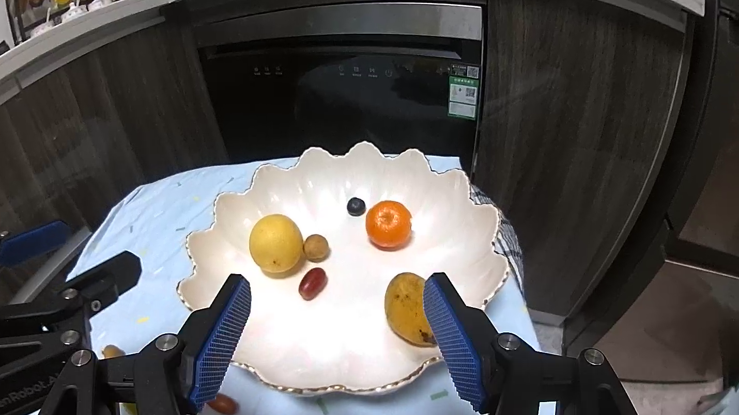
estimated width of the tangerine at (387, 219) ... 4.5cm
direct distance the white scalloped bowl at (330, 342)–the lemon at (275, 240) ... 10.5cm
closer to camera (the white scalloped bowl at (330, 342) vs the lemon at (275, 240)) ... the white scalloped bowl
required jaw opening for the lemon at (275, 240) ... 5.2cm
range to the tangerine at (387, 219) ... 31.0cm
